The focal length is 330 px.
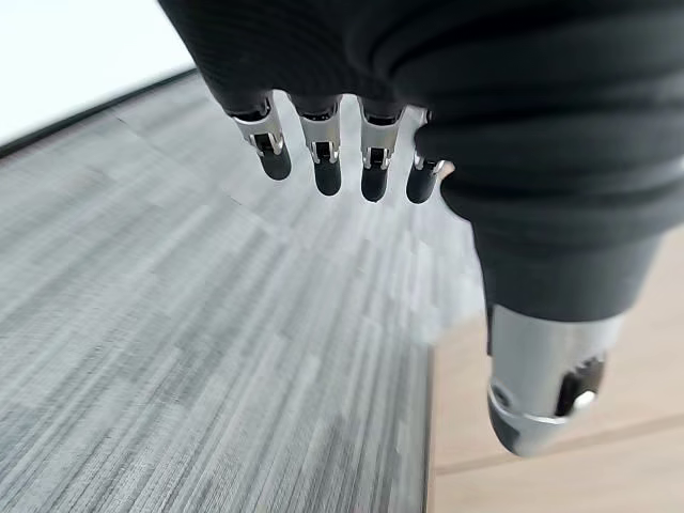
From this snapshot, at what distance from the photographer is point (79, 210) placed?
72.8 centimetres

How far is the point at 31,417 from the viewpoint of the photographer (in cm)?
51.2

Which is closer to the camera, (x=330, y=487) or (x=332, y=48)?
(x=332, y=48)

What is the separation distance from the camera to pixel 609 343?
6.5cm

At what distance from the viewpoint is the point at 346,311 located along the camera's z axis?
99.5 cm

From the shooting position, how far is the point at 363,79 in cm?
7.1

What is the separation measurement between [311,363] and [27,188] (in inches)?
28.05

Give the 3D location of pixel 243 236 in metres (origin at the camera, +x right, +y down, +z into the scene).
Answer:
(-0.297, -0.108, 0.935)

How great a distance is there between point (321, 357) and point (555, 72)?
853 mm

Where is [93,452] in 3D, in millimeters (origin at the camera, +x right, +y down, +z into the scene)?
(-404, 280, 529)

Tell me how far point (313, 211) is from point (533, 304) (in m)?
1.143

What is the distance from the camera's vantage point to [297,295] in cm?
92.4

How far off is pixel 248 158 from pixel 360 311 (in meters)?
0.639

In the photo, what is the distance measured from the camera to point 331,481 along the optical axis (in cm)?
70.5

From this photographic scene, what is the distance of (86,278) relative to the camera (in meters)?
0.661

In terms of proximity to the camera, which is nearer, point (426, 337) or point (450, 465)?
point (450, 465)

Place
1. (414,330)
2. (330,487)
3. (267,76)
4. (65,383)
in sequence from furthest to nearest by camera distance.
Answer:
(414,330), (330,487), (65,383), (267,76)

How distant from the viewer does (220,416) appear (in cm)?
65.6

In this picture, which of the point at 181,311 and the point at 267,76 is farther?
the point at 181,311

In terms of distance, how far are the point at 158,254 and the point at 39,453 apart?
0.417m

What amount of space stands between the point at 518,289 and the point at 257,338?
777 millimetres

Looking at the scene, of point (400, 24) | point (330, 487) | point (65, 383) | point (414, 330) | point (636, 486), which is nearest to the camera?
point (400, 24)

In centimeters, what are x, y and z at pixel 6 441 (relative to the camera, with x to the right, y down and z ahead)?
(-50.1, 24.4, 48.2)
